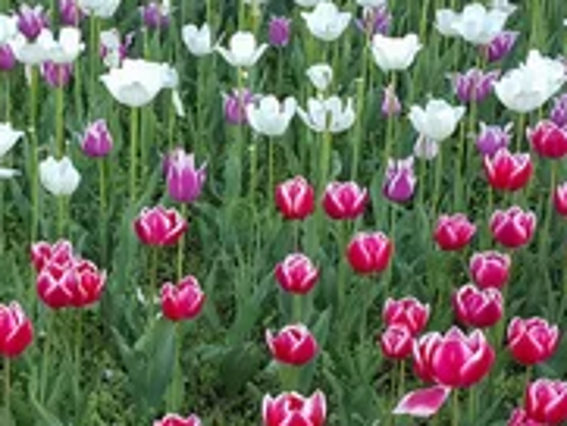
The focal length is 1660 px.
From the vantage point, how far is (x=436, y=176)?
491 cm

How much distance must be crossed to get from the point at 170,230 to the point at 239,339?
0.37m

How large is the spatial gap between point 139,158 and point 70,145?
8.8 inches

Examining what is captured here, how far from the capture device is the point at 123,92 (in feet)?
14.6

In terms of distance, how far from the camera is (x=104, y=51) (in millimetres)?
5725

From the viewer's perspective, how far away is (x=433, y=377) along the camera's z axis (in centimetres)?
334

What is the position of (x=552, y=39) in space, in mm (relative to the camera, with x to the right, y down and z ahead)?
(961, -623, 6187)

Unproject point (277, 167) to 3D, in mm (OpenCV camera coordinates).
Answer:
(-23, -146, 5416)

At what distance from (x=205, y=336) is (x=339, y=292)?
37 centimetres

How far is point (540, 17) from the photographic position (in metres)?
5.73

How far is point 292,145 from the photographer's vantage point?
5576 mm

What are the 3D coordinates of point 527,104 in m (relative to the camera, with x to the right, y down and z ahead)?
(0.66, -0.29, 4.67)

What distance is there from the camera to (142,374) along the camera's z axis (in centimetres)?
409

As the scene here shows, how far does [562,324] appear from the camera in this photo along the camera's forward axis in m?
4.52

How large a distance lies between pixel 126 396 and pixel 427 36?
2.57 m

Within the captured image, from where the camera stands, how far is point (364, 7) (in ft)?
18.9
